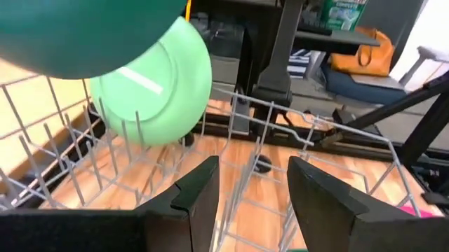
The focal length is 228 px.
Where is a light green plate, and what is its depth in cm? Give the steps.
Position in the image: (160, 91)
Edge pixels: (110, 126), (209, 57)
Size in pixels = √((209 − 110)² + (126 − 57)²) = 121 px
Real size ≈ 18.1 cm
Depth = focal length × real size / size in pixels = 228 × 18.1 / 121 = 34.1 cm
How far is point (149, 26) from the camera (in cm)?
13.7
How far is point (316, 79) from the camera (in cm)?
165.1
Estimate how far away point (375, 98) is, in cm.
129.8
